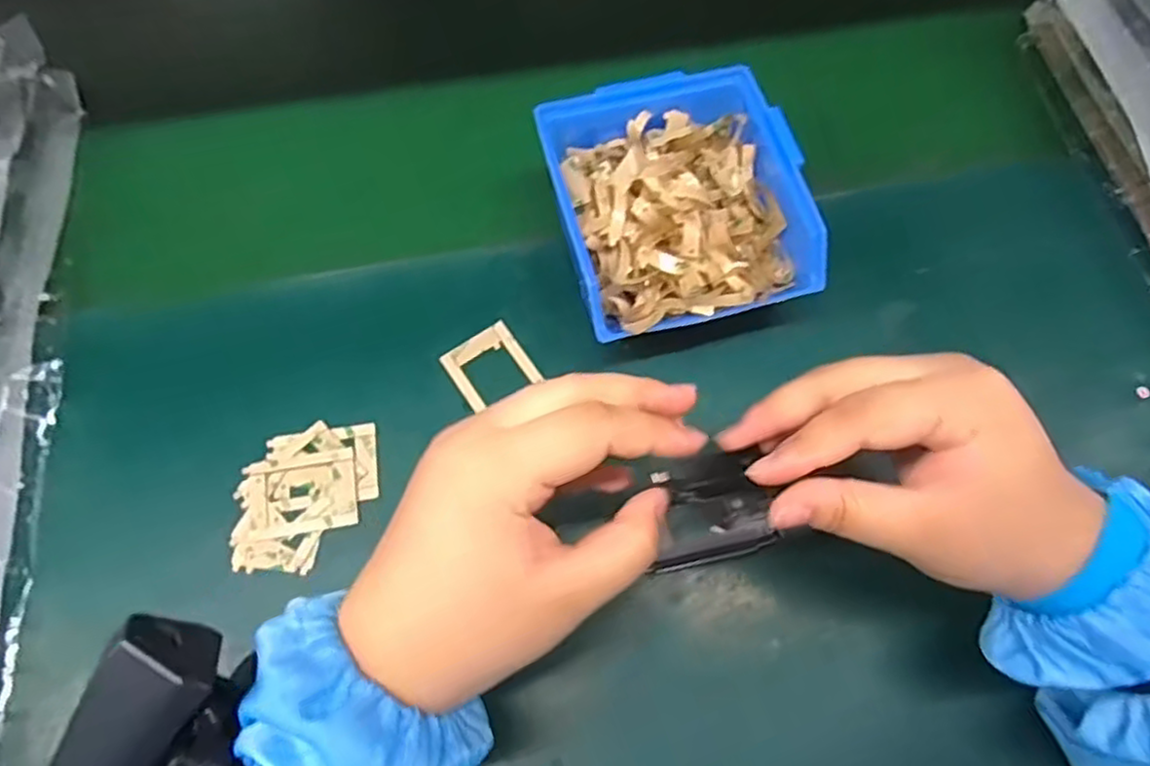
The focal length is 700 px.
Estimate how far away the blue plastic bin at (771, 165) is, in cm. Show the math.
Edge pixels: (562, 228), (804, 163)
Physical size: about 13.7 cm
Size in the image = sqrt((804 - 562)^2 + (228 - 163)^2) = 251 px
Distance = focal length * physical size / size in the image = 700 * 13.7 / 251 = 38.2 cm
